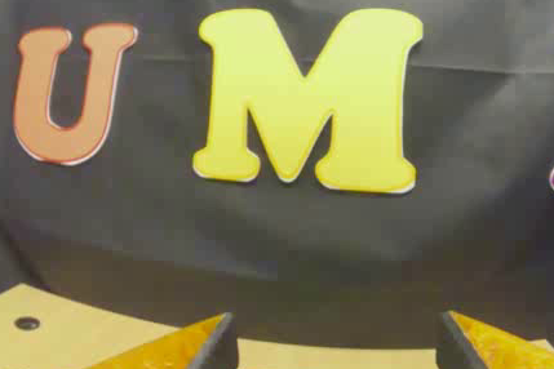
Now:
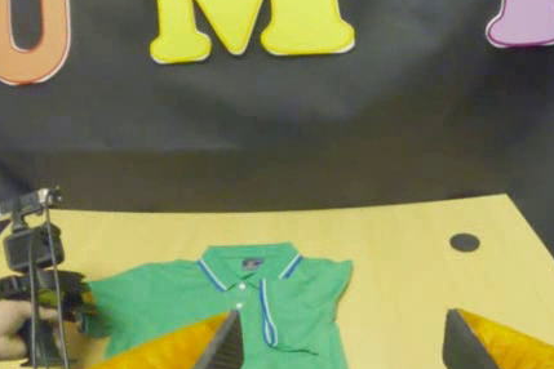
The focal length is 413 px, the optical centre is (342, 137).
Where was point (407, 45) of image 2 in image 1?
[468, 189]
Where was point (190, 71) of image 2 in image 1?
[233, 191]
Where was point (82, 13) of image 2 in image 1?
[128, 103]
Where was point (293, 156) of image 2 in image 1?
[330, 295]
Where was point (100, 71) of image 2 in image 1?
[136, 169]
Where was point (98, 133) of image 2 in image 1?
[119, 234]
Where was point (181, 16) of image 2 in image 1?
[233, 129]
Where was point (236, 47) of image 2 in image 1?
[288, 173]
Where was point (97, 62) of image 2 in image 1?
[135, 159]
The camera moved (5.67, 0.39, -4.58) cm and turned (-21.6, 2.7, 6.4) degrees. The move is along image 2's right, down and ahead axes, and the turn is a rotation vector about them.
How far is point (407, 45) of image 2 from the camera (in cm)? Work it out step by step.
Same point in image 1: (468, 189)
Lens distortion: too large to triangulate
Depth: about 65.0 cm
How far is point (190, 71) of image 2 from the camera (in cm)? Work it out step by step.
Same point in image 1: (233, 191)
Lens distortion: too large to triangulate
Depth: about 66.8 cm
